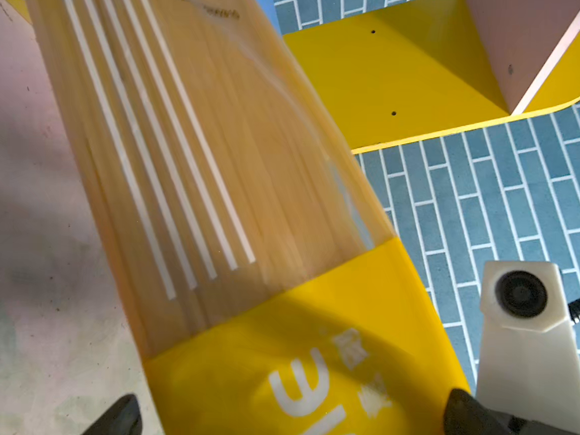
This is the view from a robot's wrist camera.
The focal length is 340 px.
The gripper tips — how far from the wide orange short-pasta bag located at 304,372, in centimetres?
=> Something like 1.6 centimetres.
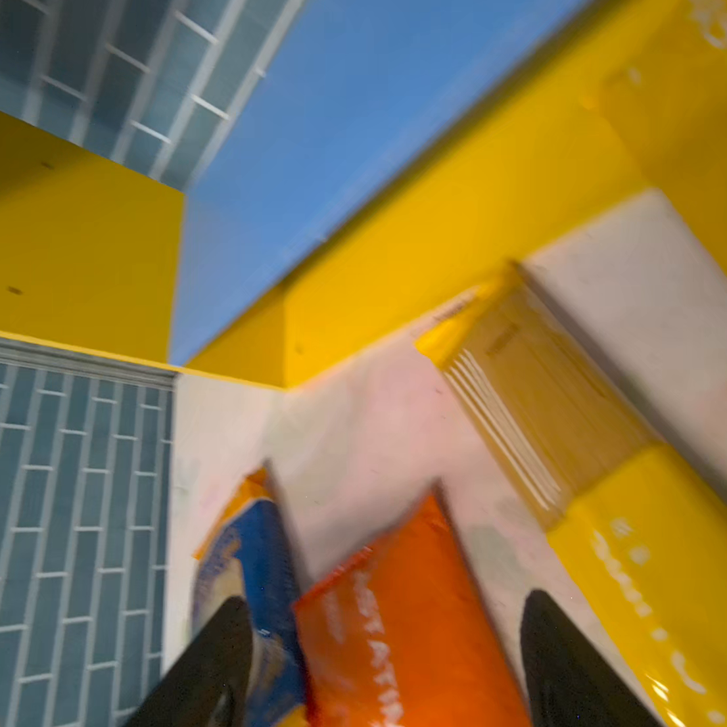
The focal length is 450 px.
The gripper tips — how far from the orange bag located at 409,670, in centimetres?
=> Something like 22.9 centimetres.
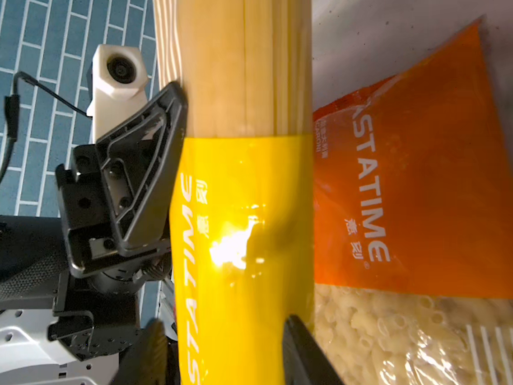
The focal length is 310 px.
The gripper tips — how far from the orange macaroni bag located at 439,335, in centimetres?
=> Something like 15.0 centimetres.
